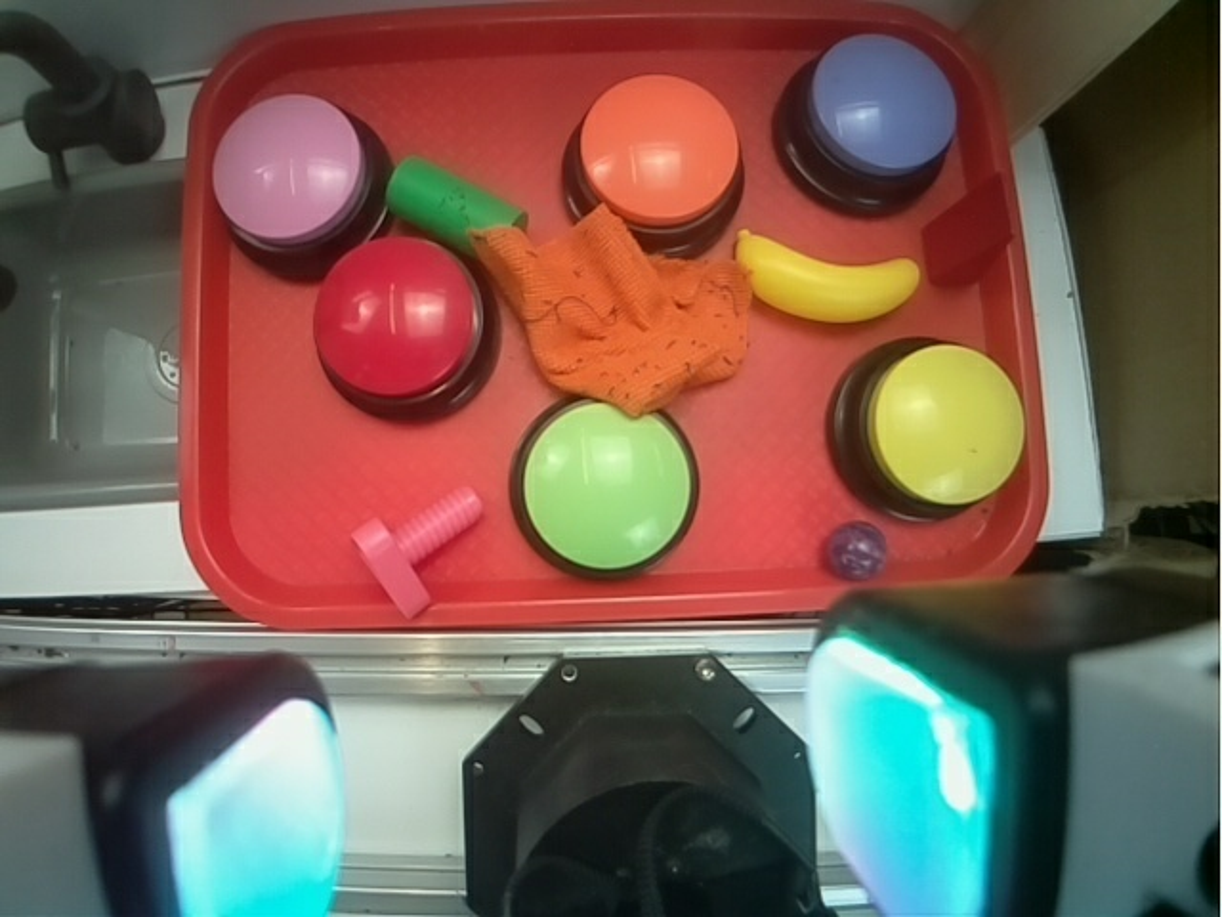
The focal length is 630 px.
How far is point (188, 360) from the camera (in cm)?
28.3
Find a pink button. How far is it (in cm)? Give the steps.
Position in the image: (293, 169)
Edges: (224, 213), (357, 133)
Apparent size = √((357 - 224)² + (213 - 133)²) = 155 px
Real size ≈ 6.8 cm
Depth = focal length · real size / apparent size = 630 · 6.8 / 155 = 27.6 cm
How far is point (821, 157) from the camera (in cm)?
29.0
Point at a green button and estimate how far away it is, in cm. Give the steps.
Position in the image: (604, 484)
Edges: (512, 473), (694, 509)
Apparent size = √((694 - 512)² + (509 - 473)²) = 186 px
Real size ≈ 8.0 cm
Depth = focal length · real size / apparent size = 630 · 8.0 / 186 = 27.1 cm
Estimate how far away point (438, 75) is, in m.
0.309
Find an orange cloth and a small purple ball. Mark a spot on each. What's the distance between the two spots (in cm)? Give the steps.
Orange cloth: pixel (619, 318), depth ≈ 28.4 cm
Small purple ball: pixel (852, 554), depth ≈ 28.4 cm
Gap across the image ≈ 15.1 cm
Depth gap = 28.4 - 28.4 = 0.0 cm
Straight-line distance = √(gap across the image² + depth gap²) = √(15.1² + 0.0²) = 15.1 cm
